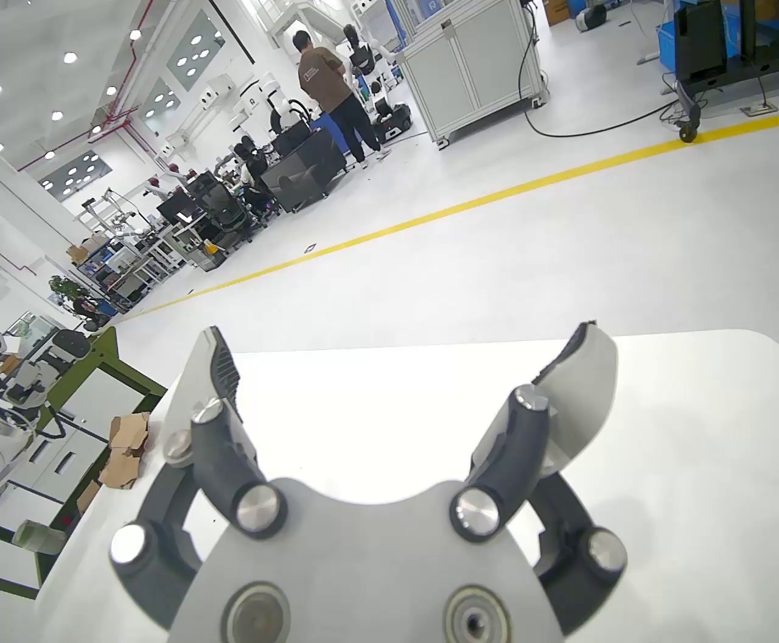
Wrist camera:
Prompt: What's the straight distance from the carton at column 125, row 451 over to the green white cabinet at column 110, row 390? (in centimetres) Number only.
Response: 69.6

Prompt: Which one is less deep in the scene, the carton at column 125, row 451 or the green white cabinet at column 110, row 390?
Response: carton

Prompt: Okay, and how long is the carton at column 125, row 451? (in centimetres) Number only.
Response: 14.8

